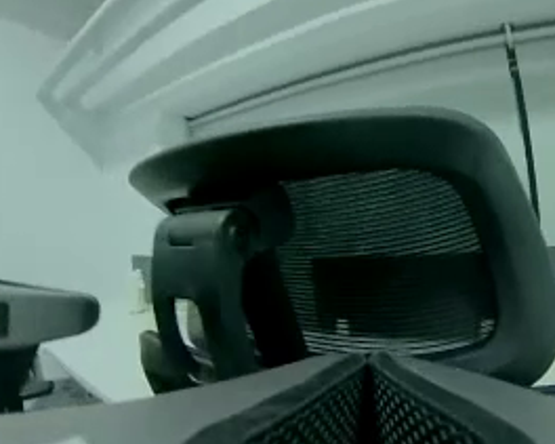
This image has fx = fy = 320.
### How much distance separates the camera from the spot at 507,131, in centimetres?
87.3 cm

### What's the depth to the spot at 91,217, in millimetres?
2179 mm

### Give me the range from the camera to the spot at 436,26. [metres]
0.923 m

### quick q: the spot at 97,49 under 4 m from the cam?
yep

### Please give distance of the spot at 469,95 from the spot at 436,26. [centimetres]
28.8 cm

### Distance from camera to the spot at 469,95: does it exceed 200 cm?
nope

